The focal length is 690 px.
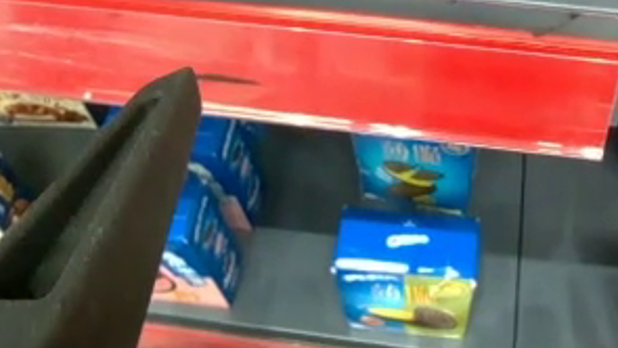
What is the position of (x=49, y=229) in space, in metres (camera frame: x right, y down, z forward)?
(-0.032, 0.007, 0.093)

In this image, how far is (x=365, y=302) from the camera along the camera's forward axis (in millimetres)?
477

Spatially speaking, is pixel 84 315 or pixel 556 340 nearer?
pixel 84 315

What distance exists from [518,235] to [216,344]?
24.9 centimetres

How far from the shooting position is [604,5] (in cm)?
18.5

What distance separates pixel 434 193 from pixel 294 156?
12.7 cm

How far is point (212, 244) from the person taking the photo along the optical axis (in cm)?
48.8

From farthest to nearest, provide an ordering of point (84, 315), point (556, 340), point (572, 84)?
point (556, 340) > point (572, 84) > point (84, 315)

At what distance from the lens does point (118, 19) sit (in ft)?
0.719

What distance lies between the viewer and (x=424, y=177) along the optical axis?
51.7 centimetres

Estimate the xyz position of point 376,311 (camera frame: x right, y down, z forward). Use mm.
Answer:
(49, 96, 488)

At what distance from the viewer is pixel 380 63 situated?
206 millimetres

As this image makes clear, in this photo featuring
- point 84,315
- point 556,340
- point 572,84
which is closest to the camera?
point 84,315

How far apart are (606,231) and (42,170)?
1.511 ft

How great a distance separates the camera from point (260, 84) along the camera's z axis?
0.726 ft

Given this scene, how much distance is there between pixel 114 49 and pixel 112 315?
0.150 m

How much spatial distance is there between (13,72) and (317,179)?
34.8 cm

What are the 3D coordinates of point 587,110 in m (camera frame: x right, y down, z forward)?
(0.085, -0.019, 0.198)

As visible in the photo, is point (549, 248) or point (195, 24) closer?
point (195, 24)

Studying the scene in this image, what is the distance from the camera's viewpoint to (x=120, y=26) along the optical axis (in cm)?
22.0

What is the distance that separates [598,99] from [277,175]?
0.401 metres

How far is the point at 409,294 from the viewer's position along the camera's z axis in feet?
1.501

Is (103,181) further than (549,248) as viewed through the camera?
No
